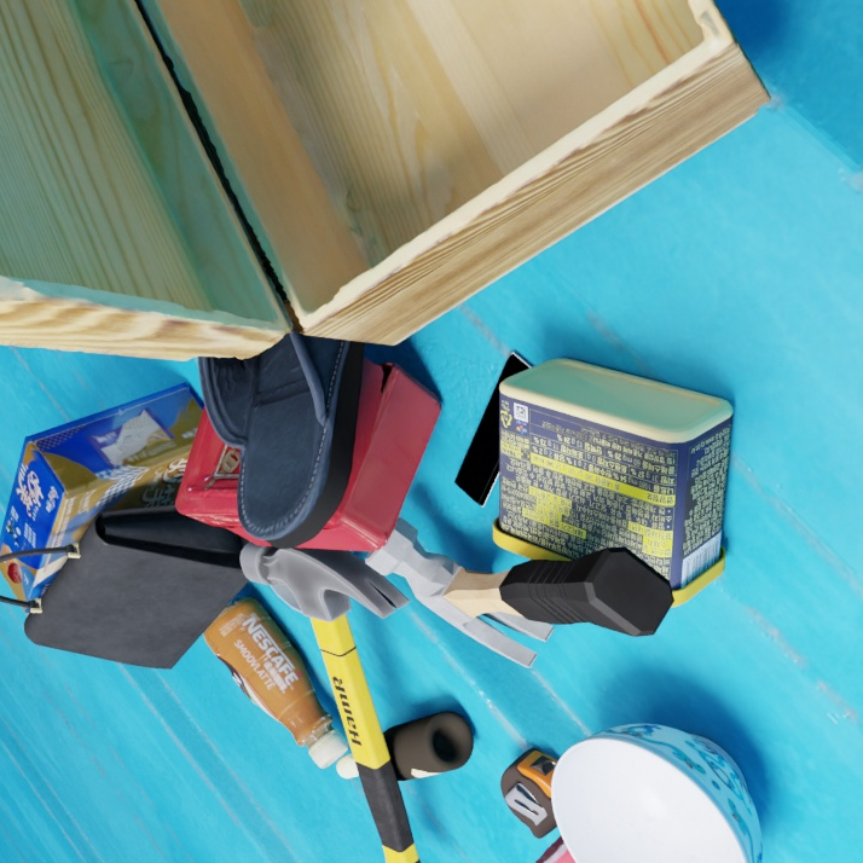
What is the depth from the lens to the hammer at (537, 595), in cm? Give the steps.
Edge pixels: (366, 562), (672, 601)
Physical span across the line of sight ≈ 18.2 cm
Span in the image = √((672 - 366)² + (601 - 562)²) = 308 px
Focal length ≈ 1110 px
Distance = focal length · physical span / span in the image = 1110 · 18.2 / 308 = 65.6 cm
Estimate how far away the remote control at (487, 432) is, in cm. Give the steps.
Edge pixels: (525, 358), (468, 496)
Physical span across the line of sight ≈ 10.0 cm
Span in the image = √((525 - 468)² + (496 - 358)²) = 149 px
Distance = focal length · physical span / span in the image = 1110 · 10.0 / 149 = 74.5 cm
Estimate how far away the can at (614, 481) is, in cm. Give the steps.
Edge pixels: (675, 387), (675, 604)
Physical span across the line of sight ≈ 12.8 cm
Span in the image = 604 - 387 = 217 px
Distance = focal length · physical span / span in the image = 1110 · 12.8 / 217 = 65.5 cm
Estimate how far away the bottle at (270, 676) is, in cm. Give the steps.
Edge pixels: (225, 608), (352, 777)
Physical span across the line of sight ≈ 19.1 cm
Span in the image = √((352 - 225)² + (777 - 608)²) = 211 px
Distance = focal length · physical span / span in the image = 1110 · 19.1 / 211 = 100.5 cm
